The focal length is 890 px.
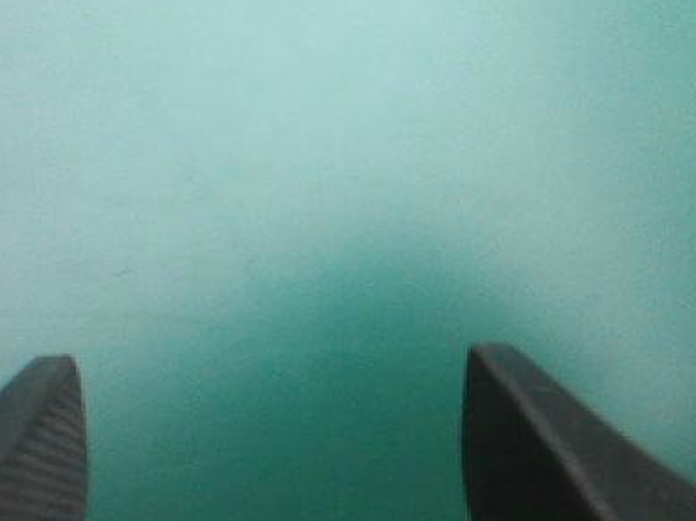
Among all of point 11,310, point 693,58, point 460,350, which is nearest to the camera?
point 11,310

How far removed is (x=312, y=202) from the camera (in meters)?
0.275

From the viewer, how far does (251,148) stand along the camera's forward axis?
265mm

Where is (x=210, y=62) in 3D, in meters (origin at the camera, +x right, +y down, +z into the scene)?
(-0.042, -0.060, 0.264)

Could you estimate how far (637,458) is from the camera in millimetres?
92

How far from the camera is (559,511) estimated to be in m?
0.091

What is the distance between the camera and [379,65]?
1.000 feet

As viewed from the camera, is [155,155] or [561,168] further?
[561,168]

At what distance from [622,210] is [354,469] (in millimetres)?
168

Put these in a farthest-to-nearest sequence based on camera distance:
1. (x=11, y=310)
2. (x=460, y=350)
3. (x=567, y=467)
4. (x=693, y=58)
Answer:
(x=693, y=58) > (x=460, y=350) > (x=11, y=310) > (x=567, y=467)

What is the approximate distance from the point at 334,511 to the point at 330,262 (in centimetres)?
7.1

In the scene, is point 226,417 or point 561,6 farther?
point 561,6

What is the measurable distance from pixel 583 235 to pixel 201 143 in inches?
6.33

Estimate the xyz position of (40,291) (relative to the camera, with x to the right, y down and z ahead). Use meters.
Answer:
(-0.076, 0.008, 0.217)

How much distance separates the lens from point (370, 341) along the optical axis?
275 millimetres

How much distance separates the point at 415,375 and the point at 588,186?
0.121m

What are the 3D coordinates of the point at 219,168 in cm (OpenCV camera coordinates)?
(-3.8, -2.7, 25.7)

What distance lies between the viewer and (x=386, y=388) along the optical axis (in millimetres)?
274

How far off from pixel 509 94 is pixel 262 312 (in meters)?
0.144

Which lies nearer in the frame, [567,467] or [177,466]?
[567,467]

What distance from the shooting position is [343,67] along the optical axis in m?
0.295

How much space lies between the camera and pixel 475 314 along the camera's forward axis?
303mm
